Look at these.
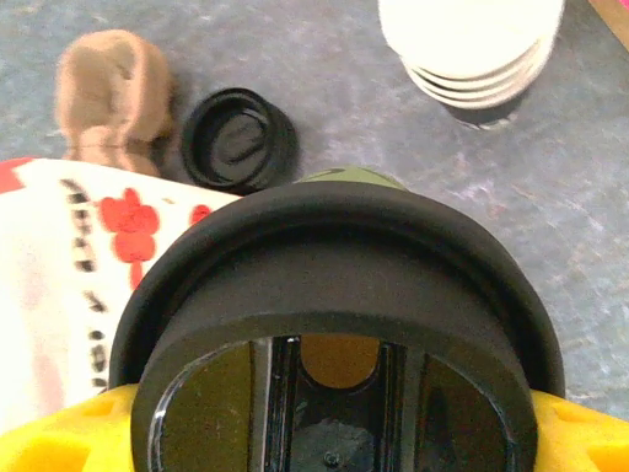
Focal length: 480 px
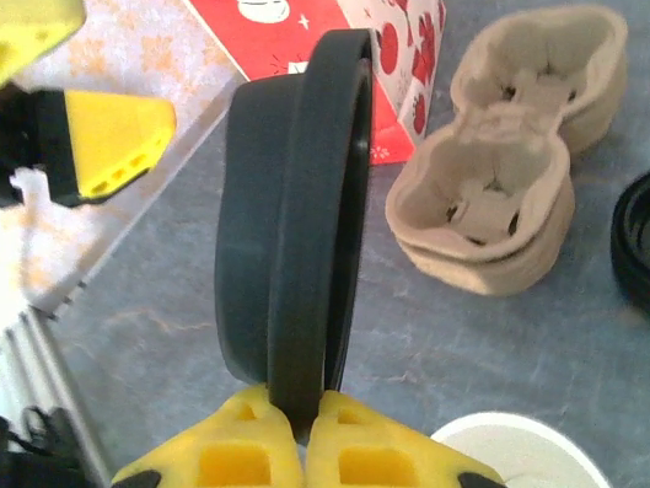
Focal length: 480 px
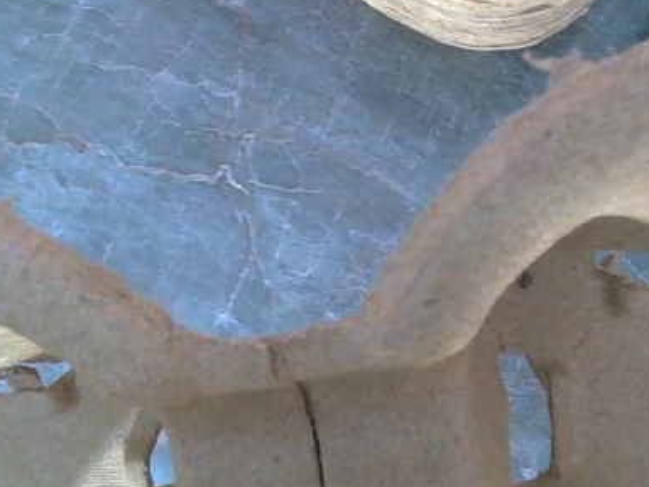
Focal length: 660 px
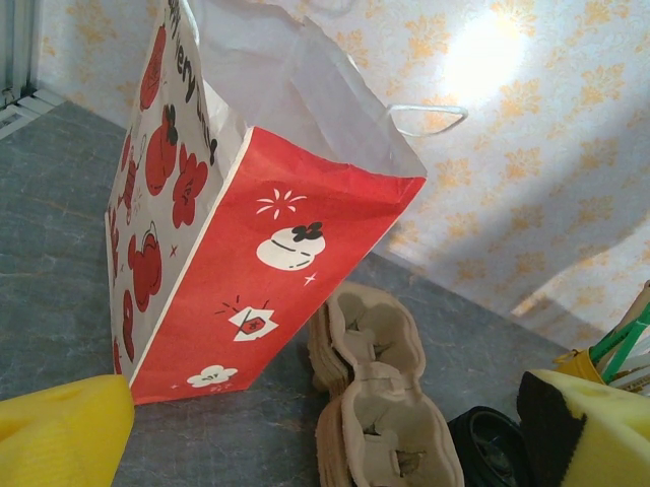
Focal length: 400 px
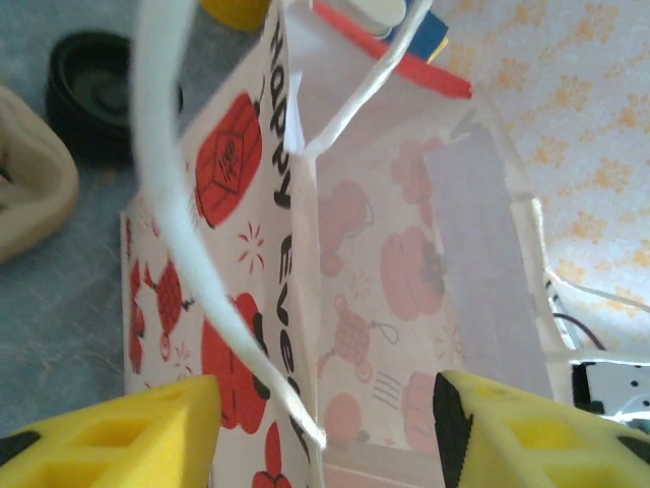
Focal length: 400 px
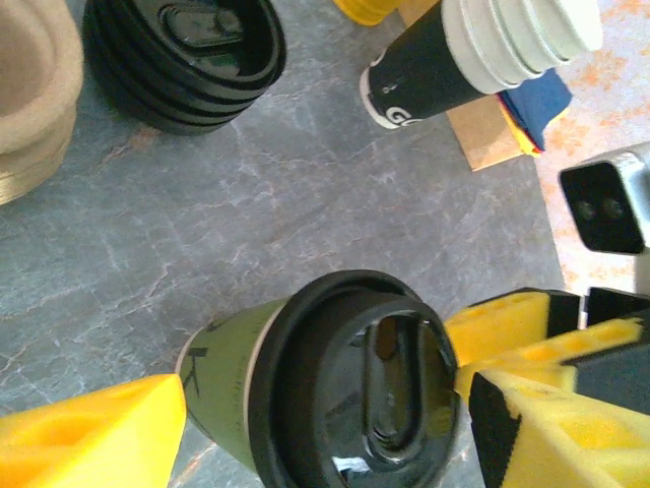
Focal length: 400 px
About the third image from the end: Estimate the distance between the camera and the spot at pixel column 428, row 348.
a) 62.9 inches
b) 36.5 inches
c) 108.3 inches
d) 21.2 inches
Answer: d
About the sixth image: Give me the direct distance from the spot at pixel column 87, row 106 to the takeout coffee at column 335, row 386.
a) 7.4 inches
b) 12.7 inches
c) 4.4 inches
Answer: a
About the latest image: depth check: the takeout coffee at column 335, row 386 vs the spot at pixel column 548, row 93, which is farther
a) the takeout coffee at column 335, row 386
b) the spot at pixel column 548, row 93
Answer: b
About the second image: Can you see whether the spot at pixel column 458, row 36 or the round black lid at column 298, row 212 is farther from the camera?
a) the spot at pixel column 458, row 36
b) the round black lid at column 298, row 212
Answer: a
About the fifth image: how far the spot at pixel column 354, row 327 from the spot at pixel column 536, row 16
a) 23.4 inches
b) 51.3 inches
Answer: a
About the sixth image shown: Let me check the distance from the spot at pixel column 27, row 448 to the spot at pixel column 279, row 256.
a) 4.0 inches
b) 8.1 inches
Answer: b
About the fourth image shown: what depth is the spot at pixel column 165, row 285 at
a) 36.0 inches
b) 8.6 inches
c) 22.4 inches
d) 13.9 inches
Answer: b
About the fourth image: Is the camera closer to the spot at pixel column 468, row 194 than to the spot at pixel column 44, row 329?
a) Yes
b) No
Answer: b
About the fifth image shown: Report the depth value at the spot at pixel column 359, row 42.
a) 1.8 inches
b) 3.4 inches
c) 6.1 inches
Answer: c
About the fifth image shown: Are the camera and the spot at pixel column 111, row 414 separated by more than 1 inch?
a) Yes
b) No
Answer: a
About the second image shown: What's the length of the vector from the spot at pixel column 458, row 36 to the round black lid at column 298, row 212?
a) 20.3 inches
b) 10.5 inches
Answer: a
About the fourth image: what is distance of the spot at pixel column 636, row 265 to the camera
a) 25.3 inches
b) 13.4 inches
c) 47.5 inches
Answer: a
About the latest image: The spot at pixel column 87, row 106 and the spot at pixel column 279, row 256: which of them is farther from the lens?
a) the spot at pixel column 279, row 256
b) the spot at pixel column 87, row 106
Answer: a
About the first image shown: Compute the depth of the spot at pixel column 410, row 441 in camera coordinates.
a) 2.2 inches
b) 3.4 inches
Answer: b
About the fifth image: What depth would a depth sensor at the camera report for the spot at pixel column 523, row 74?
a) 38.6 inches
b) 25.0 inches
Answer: b
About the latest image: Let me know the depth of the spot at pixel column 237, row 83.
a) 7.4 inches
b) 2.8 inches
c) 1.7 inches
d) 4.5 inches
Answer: a
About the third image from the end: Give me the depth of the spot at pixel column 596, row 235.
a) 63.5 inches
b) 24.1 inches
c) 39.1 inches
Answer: b
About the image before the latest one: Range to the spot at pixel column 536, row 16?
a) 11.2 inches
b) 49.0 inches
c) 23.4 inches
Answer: c
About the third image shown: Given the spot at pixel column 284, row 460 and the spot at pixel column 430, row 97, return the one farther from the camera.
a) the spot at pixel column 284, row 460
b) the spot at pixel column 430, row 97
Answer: b
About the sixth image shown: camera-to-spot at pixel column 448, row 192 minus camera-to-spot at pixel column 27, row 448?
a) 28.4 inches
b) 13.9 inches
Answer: b
